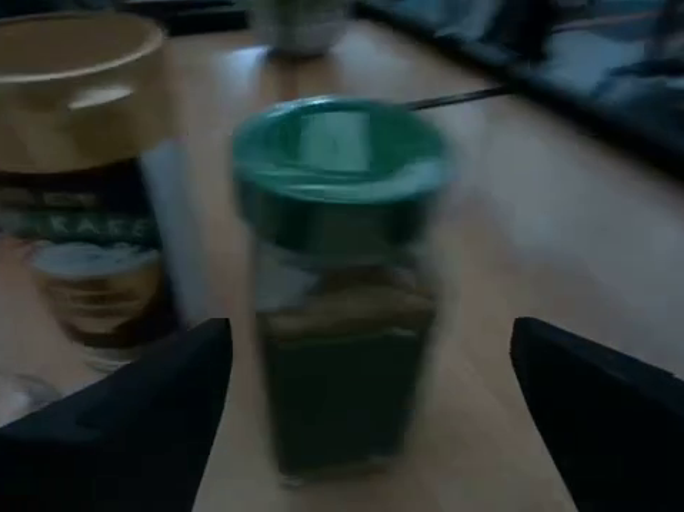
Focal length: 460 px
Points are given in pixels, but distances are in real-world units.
how far between pixel (563, 231) and pixel (216, 121)
About 9.7 inches.

What's the camera's distance to pixel (519, 445)?
About 6.3 inches.

Does pixel (227, 79) appear closer to the camera than pixel (401, 46) in this picture? Answer yes or no.
Yes.

How much further from the camera does pixel (216, 121) appear to be than pixel (647, 331)?
About 5.5 inches.

